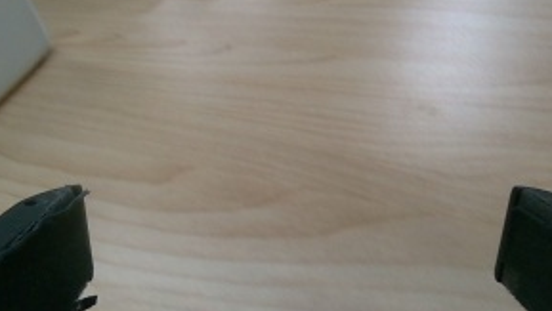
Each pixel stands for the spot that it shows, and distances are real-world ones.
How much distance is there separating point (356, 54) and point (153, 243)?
0.503ft

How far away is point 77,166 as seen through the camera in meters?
0.205

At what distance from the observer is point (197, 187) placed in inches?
7.46

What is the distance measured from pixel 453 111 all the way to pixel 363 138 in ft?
0.153

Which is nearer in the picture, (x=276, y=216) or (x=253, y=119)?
(x=276, y=216)

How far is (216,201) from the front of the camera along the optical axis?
0.183 m

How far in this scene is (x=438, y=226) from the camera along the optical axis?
0.166 metres

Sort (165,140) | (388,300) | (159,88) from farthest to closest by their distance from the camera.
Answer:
(159,88)
(165,140)
(388,300)

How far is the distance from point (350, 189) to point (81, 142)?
0.465 feet

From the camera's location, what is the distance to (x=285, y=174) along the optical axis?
0.622 ft

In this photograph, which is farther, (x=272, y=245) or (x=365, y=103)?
(x=365, y=103)

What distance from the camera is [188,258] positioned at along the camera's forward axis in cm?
16.6

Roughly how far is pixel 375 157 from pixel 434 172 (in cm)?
2.6

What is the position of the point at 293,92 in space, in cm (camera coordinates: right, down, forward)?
(0.9, -3.4, 22.6)

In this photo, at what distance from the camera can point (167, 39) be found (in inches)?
10.72

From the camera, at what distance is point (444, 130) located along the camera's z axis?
0.198 meters

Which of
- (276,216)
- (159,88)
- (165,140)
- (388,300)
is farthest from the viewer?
(159,88)

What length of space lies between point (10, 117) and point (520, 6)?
0.309 meters

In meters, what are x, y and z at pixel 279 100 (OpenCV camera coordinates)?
(0.002, -0.029, 0.223)

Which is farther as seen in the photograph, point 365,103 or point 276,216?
point 365,103

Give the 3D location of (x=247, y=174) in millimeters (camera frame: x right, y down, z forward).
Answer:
(-13, 9, 192)

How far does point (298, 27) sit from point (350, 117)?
8.6cm

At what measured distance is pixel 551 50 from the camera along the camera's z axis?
229mm
